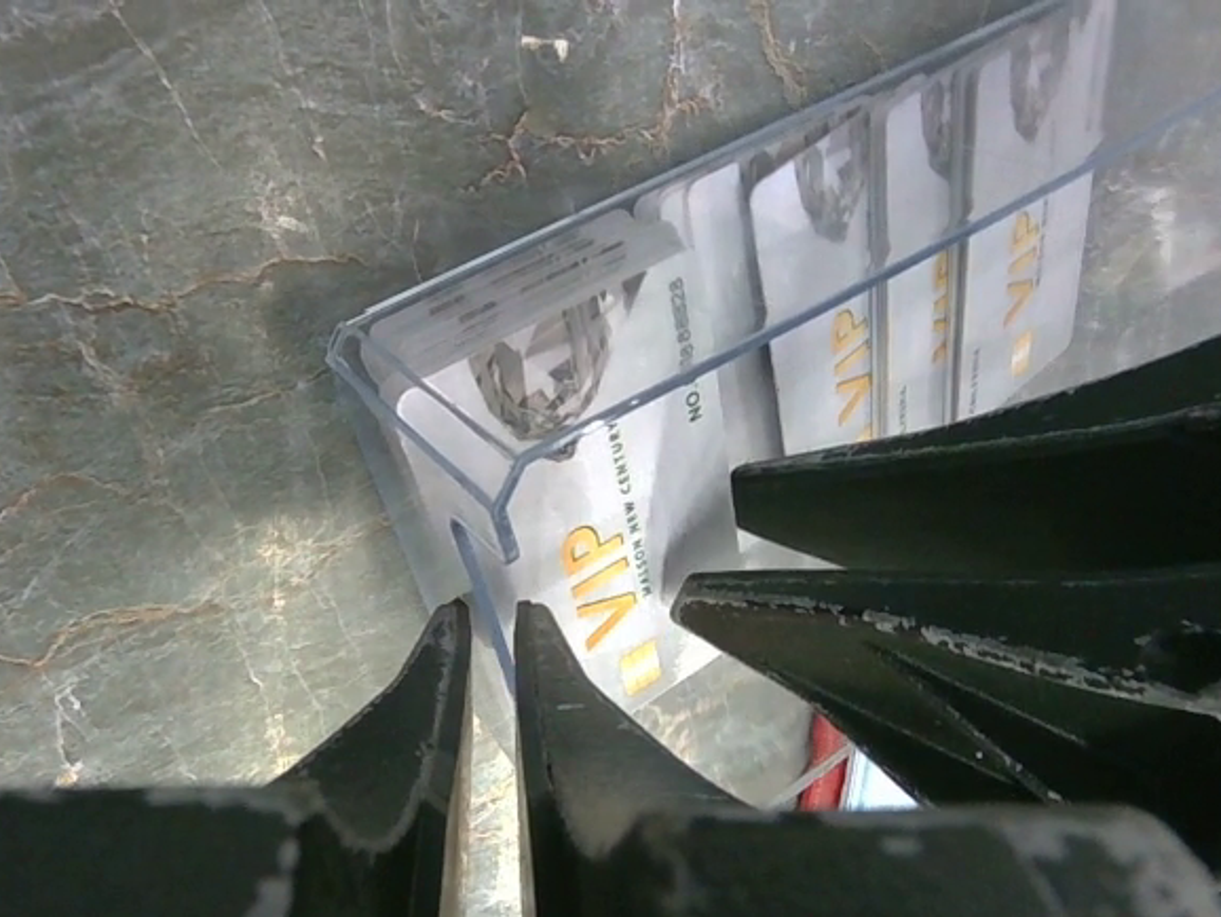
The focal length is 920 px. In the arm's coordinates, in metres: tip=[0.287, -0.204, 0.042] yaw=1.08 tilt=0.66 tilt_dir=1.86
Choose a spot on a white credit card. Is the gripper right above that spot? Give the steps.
White credit card: at (812, 191)
Spot straight below the gripper: (409, 540)
Error right in the image ≈ 0.087 m
Error up in the image ≈ 0.060 m
Image right, in the arm's axes = (cos(yaw), sin(yaw)) = (cos(1.08), sin(1.08)) = (0.471, 0.882)
Image up, in the arm's axes = (-sin(yaw), cos(yaw)) = (-0.882, 0.471)
Move = error right · image right + error up · image up = 0.087 · (0.471, 0.882) + 0.060 · (-0.882, 0.471) = (-0.012, 0.105) m
Goal = tip + move = (0.287, -0.204) + (-0.012, 0.105) = (0.275, -0.099) m
Length of the move = √((-0.012)² + 0.105²) = 0.106 m
Lined up (within 0.02 m)? 0.106 ≥ 0.02, so no
